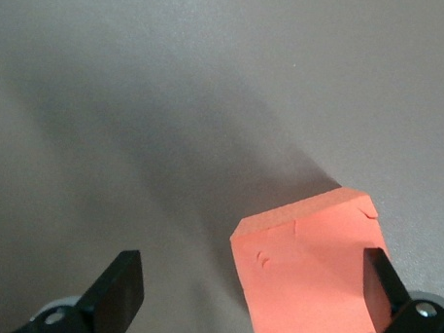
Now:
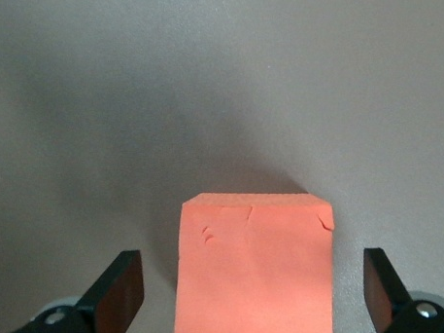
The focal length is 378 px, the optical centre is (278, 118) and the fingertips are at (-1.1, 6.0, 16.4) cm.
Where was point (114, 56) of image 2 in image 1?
[143, 78]
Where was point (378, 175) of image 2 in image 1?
[418, 155]
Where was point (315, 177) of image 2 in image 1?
[356, 166]
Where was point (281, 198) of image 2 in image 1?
[318, 200]
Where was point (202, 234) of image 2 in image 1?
[257, 260]
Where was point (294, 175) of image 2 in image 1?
[334, 168]
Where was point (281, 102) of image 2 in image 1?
[311, 98]
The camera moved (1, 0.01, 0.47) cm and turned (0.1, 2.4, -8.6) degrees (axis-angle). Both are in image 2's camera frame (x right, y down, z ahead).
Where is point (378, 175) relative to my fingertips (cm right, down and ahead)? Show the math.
Same point in image 1: (418, 155)
Lens distortion: small
With the camera's turn undone = (418, 155) rotated by (-0.1, -2.4, 8.6) degrees = (393, 174)
Shift in x = 393 − 378 = 15 px
Pixels from centre = 393 − 278 = 115 px
Depth = (focal length × move right − pixels from centre × move ahead) / shift = (378 × 1 − 115 × 0.47) / 15 = (378 − 54.05) / 15 = 323.95 / 15 = 21.6 cm
Right of the camera = (x − centre x) × depth / focal length = (378 − 278) × 21.6 / 378 = 5.7 cm
Down from the camera = (y − centre y) × depth / focal length = (175 − 118) × 21.6 / 378 = 3.3 cm
Offset = (right, down, depth) − fingertips = (5.7, 3.3, 21.6) − (-1.1, 6.0, 16.4) = (6.8, -2.7, 5.2) cm
Between the fingers? no
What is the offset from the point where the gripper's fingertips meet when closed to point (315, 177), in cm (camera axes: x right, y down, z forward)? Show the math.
Same point in image 1: (356, 166)
Lens distortion: small
With the camera's turn undone = (356, 166) rotated by (-0.1, -2.4, 8.6) degrees = (332, 176)
Shift in x = 332 − 315 = 17 px
Pixels from centre = 332 − 278 = 54 px
Depth = (focal length × move right − pixels from centre × move ahead) / shift = (378 × 1 − 54 × 0.47) / 17 = (378 − 25.38) / 17 = 352.62 / 17 = 20.7 cm
Right of the camera = (x − centre x) × depth / focal length = (315 − 278) × 20.7 / 378 = 2.0 cm
Down from the camera = (y − centre y) × depth / focal length = (177 − 118) × 20.7 / 378 = 3.2 cm
Offset = (right, down, depth) − fingertips = (2.0, 3.2, 20.7) − (-1.1, 6.0, 16.4) = (3.1, -2.8, 4.3) cm
Between the fingers? no
